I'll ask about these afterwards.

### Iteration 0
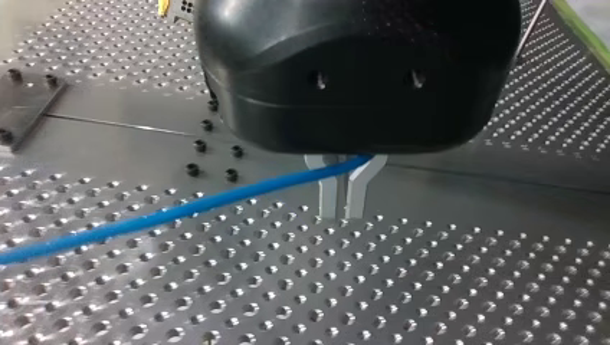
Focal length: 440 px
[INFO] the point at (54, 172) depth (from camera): 318 mm
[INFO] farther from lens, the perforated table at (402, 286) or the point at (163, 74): the point at (163, 74)
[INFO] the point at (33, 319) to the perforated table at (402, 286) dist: 222 mm
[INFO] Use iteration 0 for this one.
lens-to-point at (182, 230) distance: 300 mm
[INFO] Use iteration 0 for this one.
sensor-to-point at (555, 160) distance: 445 mm

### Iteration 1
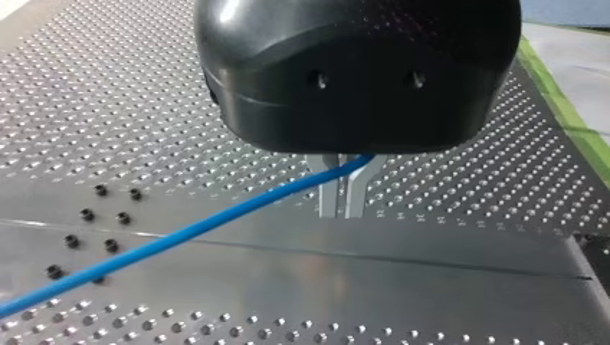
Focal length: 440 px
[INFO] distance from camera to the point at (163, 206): 390 mm
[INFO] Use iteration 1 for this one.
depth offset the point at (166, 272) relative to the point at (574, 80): -393 mm
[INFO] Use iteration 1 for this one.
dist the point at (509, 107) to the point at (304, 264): 423 mm
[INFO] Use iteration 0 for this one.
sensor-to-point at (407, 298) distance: 290 mm
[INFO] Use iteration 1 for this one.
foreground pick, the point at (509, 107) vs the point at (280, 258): the point at (280, 258)
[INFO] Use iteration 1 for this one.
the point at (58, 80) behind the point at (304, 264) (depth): 158 mm
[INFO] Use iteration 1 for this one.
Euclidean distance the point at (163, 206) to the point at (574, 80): 695 mm
